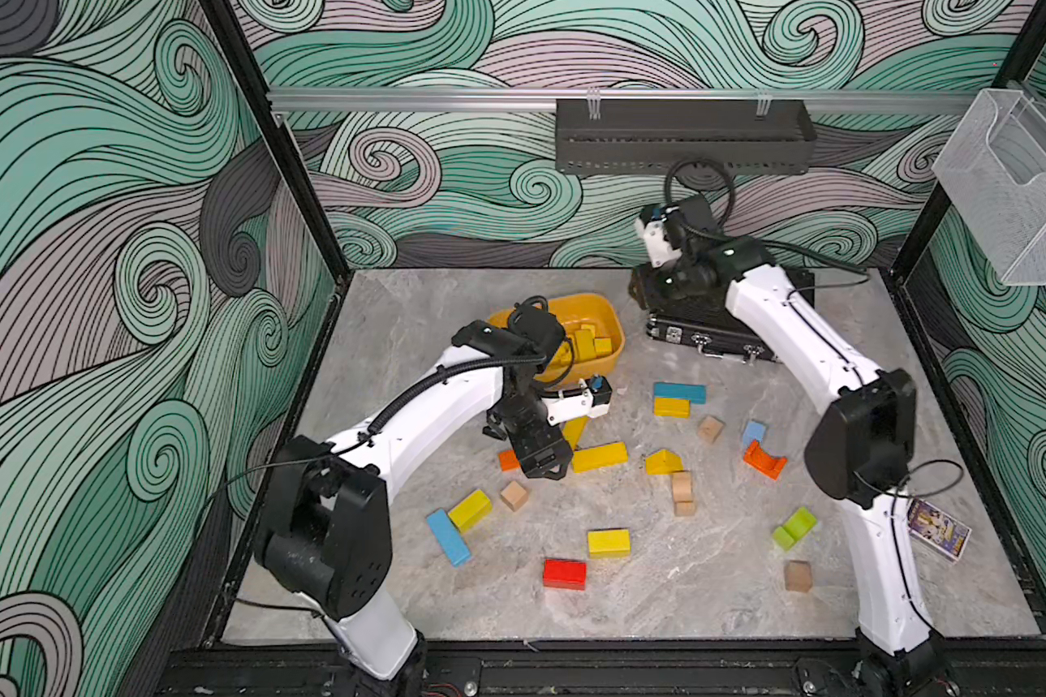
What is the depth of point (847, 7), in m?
0.874
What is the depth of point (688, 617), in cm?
81.4
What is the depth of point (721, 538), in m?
0.884
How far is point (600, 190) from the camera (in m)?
1.132
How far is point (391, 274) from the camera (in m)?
1.238
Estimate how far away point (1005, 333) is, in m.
0.978
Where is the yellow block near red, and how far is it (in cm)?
(605, 544), 85.5 cm
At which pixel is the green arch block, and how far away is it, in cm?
(802, 522), 86.9 cm
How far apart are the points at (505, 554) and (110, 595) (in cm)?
46.8
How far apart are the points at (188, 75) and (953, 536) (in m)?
1.274
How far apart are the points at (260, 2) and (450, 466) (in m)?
0.757
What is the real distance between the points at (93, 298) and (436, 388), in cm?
43.6
